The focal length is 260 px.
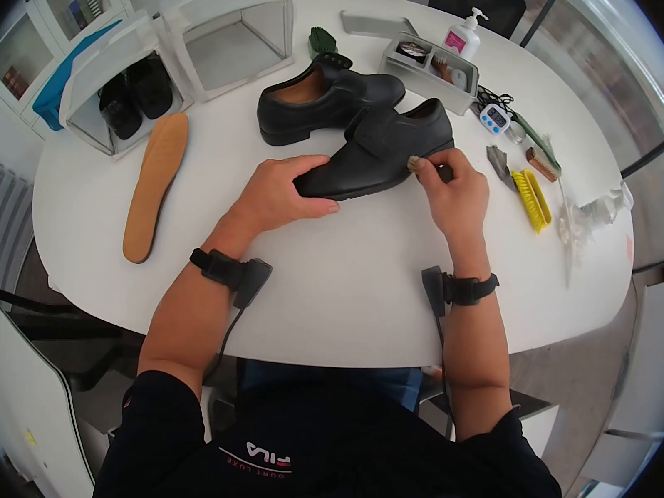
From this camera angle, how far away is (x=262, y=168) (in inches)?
12.29

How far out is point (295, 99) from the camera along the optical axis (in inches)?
15.05

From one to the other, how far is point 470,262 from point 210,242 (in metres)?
0.325

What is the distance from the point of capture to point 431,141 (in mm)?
335

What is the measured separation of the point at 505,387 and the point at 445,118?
0.422m

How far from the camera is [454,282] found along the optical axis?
1.022ft

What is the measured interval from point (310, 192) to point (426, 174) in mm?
149

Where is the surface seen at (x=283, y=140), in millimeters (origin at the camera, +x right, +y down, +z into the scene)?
(-80, -179, 392)

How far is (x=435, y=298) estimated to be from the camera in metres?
0.333

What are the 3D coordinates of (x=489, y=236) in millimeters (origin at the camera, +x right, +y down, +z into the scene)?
(279, -19, 391)

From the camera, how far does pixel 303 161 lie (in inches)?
12.48

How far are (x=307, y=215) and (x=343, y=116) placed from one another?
20.2 centimetres

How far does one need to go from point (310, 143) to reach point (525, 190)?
1.422 feet

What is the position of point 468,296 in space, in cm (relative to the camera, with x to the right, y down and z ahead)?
(17.7, 6.3, 29.4)

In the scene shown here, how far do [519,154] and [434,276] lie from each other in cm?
40.9

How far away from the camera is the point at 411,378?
1.469 ft

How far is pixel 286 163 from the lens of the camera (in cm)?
30.7

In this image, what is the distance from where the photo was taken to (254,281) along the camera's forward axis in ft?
1.061
